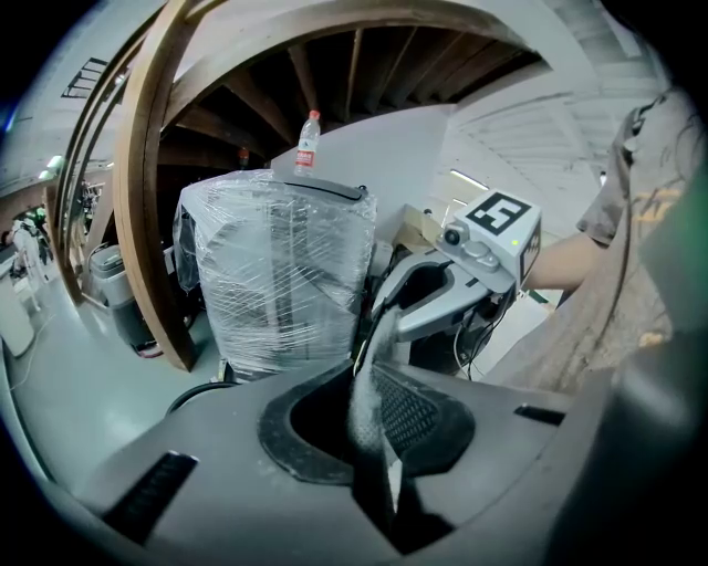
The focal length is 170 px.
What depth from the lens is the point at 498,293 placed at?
120mm

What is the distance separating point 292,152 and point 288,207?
58.08 inches

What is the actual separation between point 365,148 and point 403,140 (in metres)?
0.423

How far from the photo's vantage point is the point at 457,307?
13.5 centimetres

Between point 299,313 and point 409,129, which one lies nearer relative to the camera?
point 299,313

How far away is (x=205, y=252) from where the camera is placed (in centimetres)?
40.9

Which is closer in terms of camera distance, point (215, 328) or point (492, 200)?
point (492, 200)

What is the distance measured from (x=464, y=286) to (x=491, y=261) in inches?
1.44

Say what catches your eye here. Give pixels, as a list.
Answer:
- cloth (370, 383)

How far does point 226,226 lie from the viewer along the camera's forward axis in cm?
37.6

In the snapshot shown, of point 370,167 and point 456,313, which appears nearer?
point 456,313

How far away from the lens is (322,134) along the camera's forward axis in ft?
4.240

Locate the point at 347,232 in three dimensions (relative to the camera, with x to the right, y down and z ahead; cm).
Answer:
(-2.6, -15.1, 50.7)

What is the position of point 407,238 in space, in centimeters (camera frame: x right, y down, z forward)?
(48.9, -40.9, 152.4)

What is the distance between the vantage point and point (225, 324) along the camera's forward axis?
0.533m

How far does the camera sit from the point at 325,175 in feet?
4.931

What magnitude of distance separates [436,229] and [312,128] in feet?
4.494

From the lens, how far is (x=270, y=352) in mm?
616
